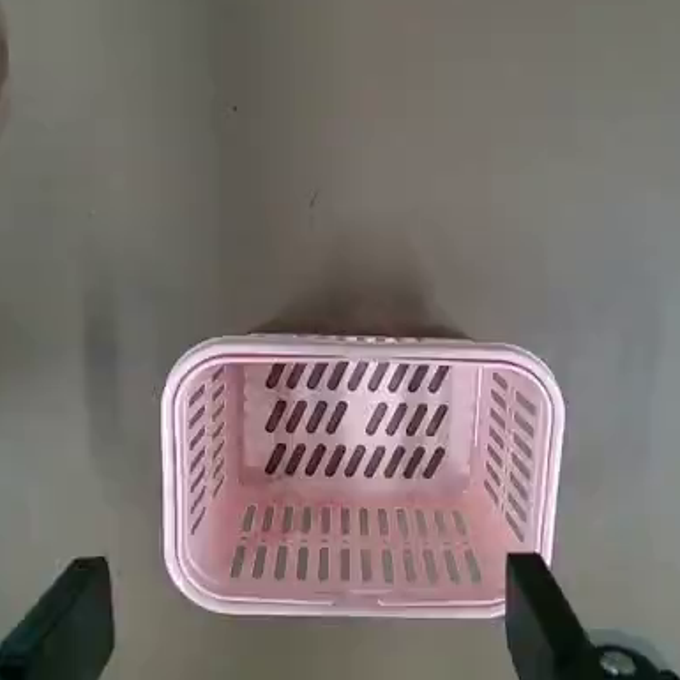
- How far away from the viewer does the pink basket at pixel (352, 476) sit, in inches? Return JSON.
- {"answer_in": 24.9}
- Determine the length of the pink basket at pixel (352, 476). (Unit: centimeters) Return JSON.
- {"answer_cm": 27.6}
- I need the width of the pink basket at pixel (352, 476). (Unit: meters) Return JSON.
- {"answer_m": 0.197}
